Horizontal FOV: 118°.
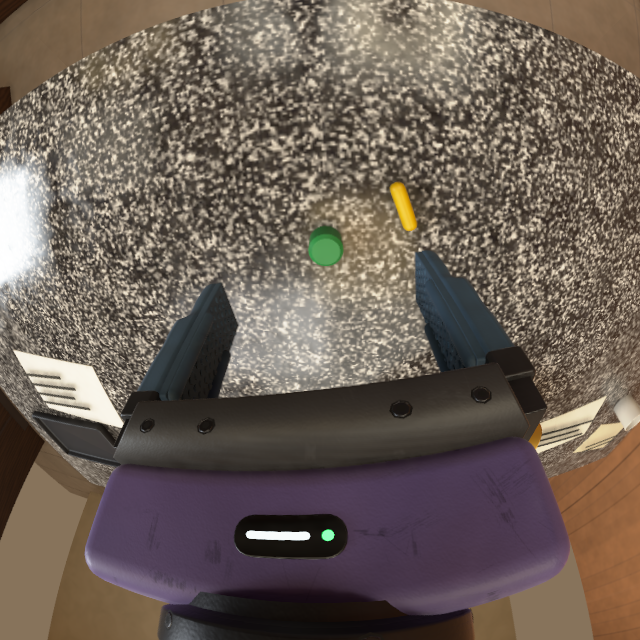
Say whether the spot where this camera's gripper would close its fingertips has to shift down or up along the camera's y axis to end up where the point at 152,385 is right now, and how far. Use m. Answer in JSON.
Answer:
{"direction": "down", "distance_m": 0.037}

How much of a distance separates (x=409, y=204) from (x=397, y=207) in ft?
0.047

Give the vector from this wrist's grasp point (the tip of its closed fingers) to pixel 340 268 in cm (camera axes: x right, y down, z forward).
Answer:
(2.6, -5.1, 23.9)

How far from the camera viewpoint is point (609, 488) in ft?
4.006

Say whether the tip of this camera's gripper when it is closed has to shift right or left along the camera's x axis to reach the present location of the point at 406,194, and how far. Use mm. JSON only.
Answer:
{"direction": "right", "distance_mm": 97}

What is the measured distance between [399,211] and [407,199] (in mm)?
17

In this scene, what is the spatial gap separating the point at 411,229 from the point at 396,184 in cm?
5.7

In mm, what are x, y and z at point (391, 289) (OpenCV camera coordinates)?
(96, -41, 409)

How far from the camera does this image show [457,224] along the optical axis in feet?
1.152

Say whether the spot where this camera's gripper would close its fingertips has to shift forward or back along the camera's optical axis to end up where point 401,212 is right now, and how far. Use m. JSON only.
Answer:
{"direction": "forward", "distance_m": 0.178}

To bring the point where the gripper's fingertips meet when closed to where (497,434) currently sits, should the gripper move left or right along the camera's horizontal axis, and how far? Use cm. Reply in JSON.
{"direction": "right", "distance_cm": 3.4}

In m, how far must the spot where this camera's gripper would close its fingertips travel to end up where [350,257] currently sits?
0.241

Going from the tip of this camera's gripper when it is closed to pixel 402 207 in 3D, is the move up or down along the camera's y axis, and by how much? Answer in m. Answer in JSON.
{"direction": "up", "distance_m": 0.112}

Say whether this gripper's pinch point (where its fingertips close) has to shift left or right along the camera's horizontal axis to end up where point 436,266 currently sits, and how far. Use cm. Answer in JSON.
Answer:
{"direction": "right", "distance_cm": 4.9}

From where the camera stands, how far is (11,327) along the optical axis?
0.459 metres

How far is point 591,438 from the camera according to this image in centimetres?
72.1

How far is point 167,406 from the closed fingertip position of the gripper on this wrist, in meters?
0.098

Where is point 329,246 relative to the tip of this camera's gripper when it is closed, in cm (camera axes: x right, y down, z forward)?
(1.0, -6.7, 18.6)

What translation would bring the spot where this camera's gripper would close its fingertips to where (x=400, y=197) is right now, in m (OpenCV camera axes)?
(0.089, -0.121, 0.166)

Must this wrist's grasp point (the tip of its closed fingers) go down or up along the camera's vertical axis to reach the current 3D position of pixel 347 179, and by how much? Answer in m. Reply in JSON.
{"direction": "up", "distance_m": 0.144}
